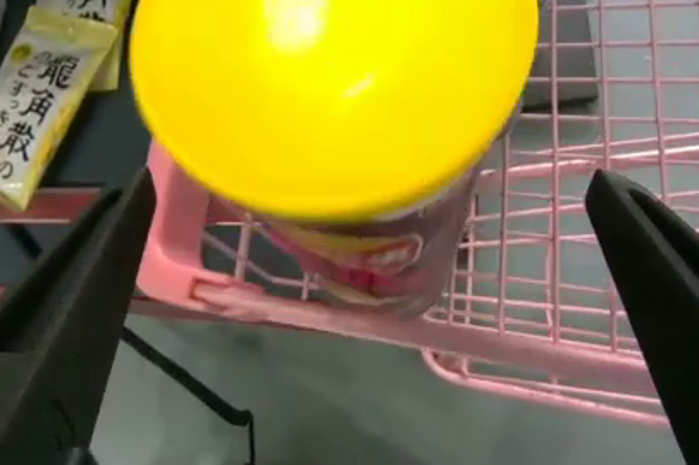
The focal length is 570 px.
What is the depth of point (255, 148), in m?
0.09
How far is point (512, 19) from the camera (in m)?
0.08
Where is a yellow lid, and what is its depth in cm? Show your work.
Pixel: (333, 43)
Edges: (129, 59), (531, 59)
Size in pixels = 531 - 129 = 402 px
Real size ≈ 6.4 cm
Distance = focal length × real size / size in pixels = 570 × 6.4 / 402 = 9.1 cm
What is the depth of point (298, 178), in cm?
8.4
